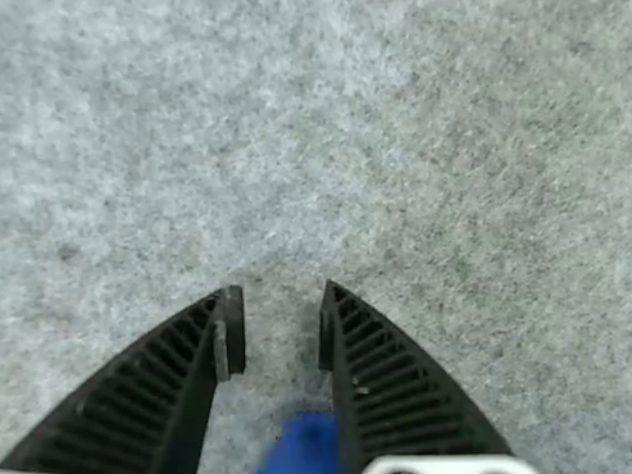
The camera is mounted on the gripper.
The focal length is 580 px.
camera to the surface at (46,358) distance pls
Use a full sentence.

The surface at (46,358) is at a depth of 4.8 in.

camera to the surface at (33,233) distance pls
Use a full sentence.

The surface at (33,233) is at a depth of 4.6 in.

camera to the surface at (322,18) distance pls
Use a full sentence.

The surface at (322,18) is at a depth of 4.9 in.

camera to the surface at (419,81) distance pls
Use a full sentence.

The surface at (419,81) is at a depth of 5.3 in.

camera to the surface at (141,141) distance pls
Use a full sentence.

The surface at (141,141) is at a depth of 4.7 in.

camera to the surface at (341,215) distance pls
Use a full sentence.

The surface at (341,215) is at a depth of 5.4 in.

